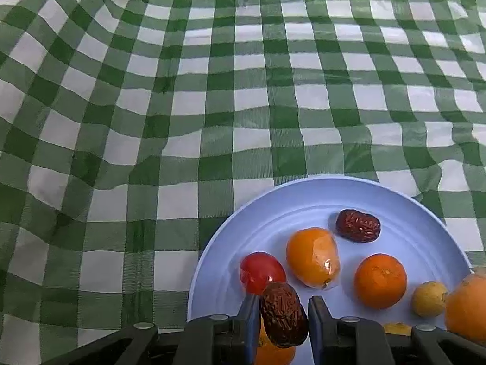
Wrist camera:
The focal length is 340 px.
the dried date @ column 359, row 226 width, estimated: 2.2 centimeters
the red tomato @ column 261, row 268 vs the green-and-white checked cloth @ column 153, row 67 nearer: the red tomato
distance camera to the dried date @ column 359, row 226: 24.6 centimeters
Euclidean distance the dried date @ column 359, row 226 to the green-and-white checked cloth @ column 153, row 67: 27.8 centimeters
